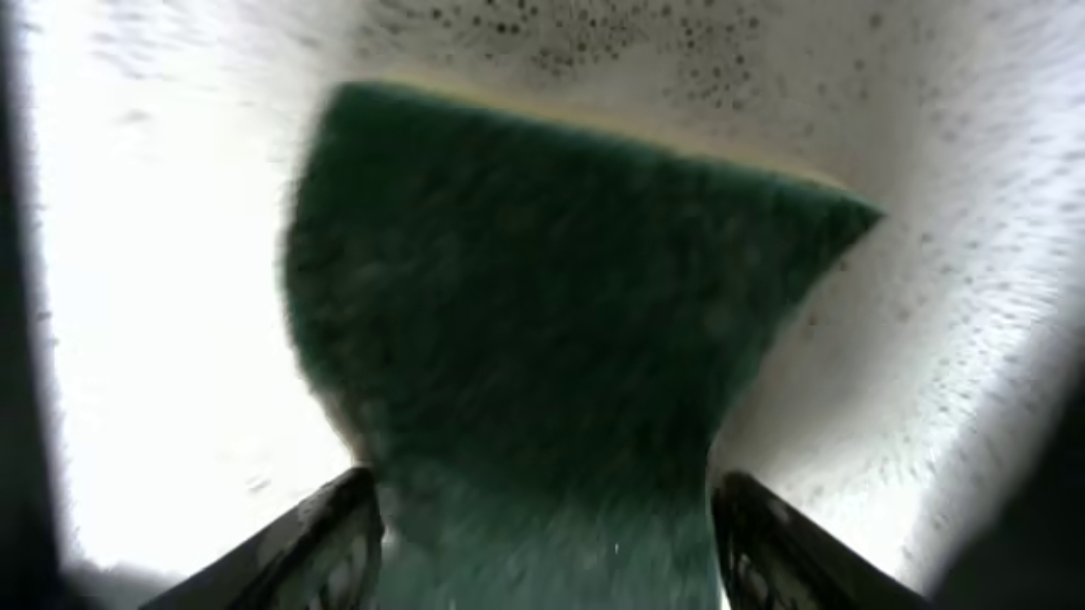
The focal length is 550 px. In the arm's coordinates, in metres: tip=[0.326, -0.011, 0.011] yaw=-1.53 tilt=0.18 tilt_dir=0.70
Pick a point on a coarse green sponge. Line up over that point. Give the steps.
Coarse green sponge: at (543, 305)
Going straight down, the gripper lands at: (541, 498)
Gap right in the picture: about 0.000 m
Gap up in the picture: about 0.036 m
Picture right, in the arm's axes = (cos(yaw), sin(yaw)) = (cos(-1.53), sin(-1.53)) = (0.041, -0.999)
Picture up, in the arm's axes = (-sin(yaw), cos(yaw)) = (0.999, 0.041)
Move = gap right * picture right + gap up * picture up = 0.000 * (0.041, -0.999) + 0.036 * (0.999, 0.041) = (0.036, 0.001) m
Goal = tip + move = (0.326, -0.011) + (0.036, 0.001) = (0.362, -0.010) m
Distance to move = sqrt(0.036^2 + 0.001^2) = 0.036 m
Lined up before the move (within 0.02 m)? 0.036 >= 0.02, so no
